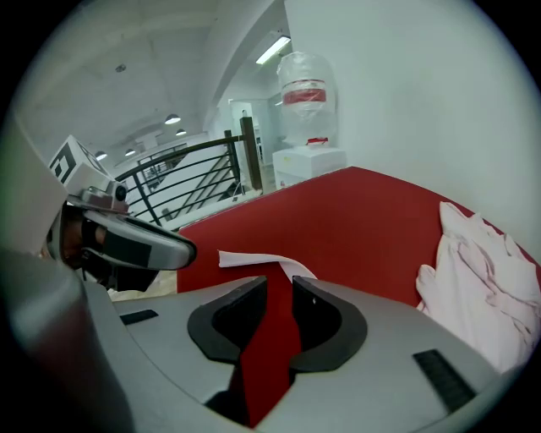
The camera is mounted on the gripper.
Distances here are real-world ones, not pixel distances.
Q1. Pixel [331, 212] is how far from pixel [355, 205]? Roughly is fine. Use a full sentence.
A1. Between pixel [355, 205] and pixel [331, 212], the distance is 76 millimetres.

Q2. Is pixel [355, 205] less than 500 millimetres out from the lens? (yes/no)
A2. yes

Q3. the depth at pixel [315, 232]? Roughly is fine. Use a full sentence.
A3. Pixel [315, 232] is at a depth of 225 millimetres.

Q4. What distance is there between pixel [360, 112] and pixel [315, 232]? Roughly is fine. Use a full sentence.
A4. A straight line from pixel [360, 112] to pixel [315, 232] would be 645 millimetres long.

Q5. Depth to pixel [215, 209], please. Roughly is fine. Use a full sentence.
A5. As far as I can tell, pixel [215, 209] is 1985 millimetres from the camera.

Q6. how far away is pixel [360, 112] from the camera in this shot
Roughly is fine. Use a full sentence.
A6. Along the camera's viewing axis, pixel [360, 112] is 437 millimetres out.

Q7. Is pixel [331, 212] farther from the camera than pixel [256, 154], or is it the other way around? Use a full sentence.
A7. Of pixel [331, 212] and pixel [256, 154], the one farther from the camera is pixel [256, 154].

